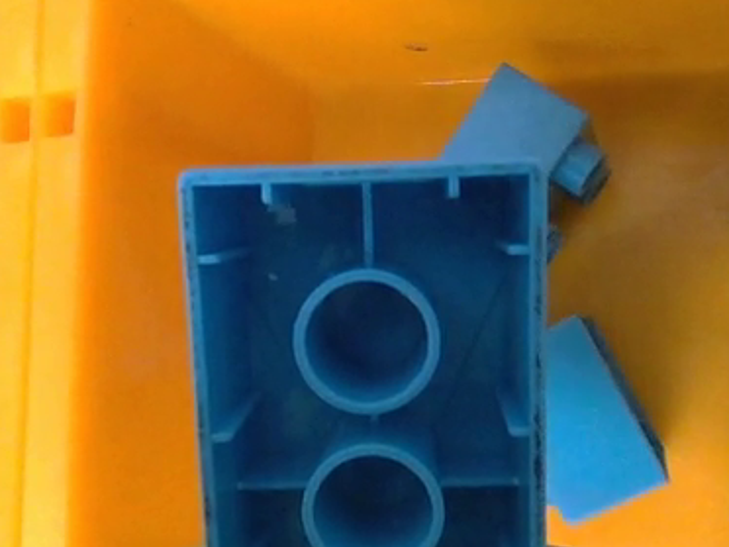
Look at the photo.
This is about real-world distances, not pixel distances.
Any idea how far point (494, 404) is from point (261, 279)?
0.027 metres
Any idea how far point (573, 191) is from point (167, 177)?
0.073 metres
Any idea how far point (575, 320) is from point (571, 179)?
0.026 metres
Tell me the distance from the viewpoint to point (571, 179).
0.140 metres
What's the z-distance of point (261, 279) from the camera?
0.080 metres
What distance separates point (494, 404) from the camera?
0.078 metres
